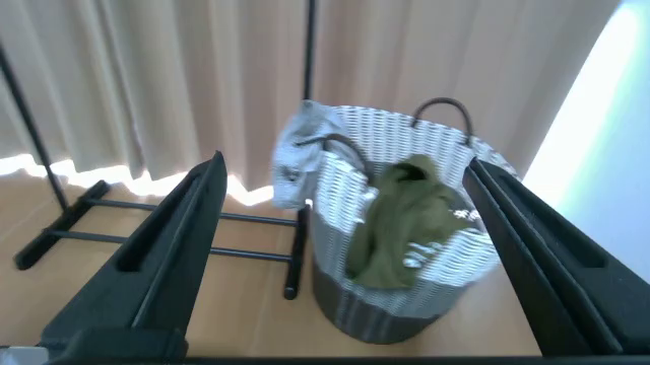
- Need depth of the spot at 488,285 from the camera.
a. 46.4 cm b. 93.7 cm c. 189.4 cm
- b
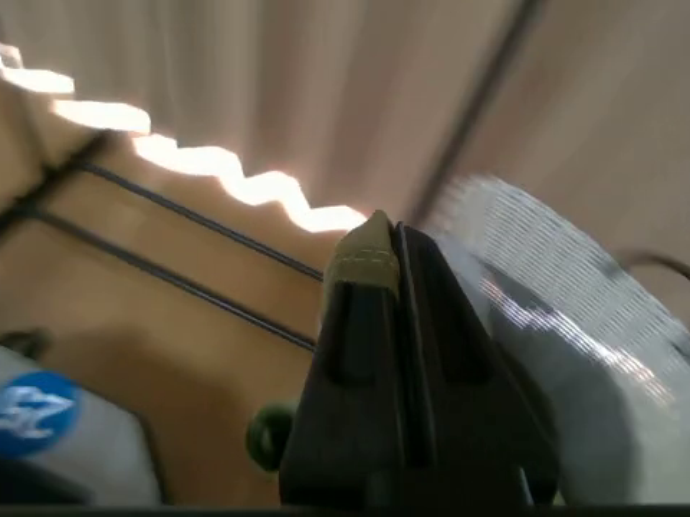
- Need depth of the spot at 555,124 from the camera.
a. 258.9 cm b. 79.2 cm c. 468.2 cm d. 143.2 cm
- b
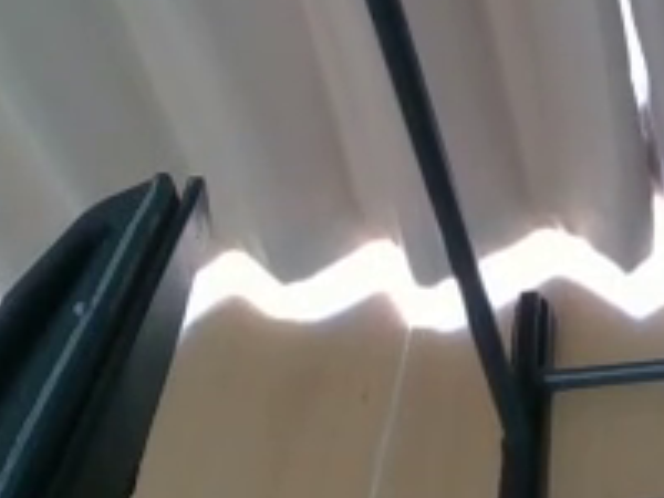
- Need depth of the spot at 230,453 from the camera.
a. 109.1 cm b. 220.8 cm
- a
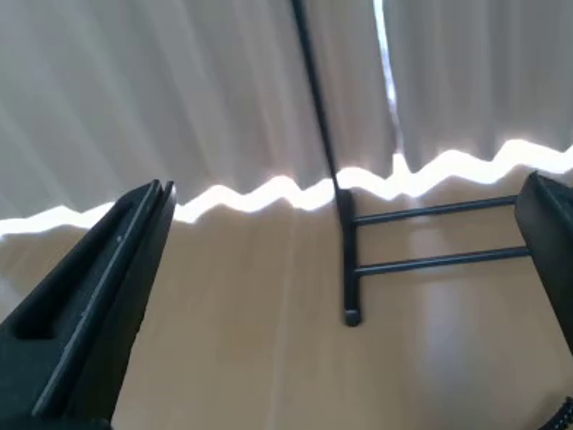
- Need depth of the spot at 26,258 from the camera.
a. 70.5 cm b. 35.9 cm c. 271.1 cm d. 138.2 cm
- d
